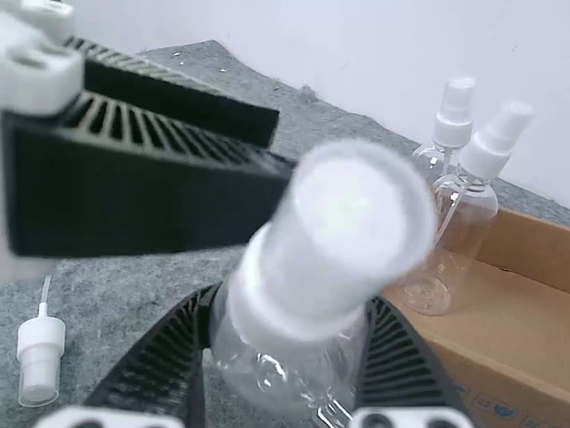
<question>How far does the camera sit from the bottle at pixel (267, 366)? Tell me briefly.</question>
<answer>Depth: 0.111 m.</answer>
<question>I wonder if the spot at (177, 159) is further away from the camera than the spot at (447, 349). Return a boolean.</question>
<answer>False</answer>
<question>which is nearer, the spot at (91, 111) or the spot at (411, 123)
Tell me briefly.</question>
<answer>The spot at (91, 111) is nearer.</answer>
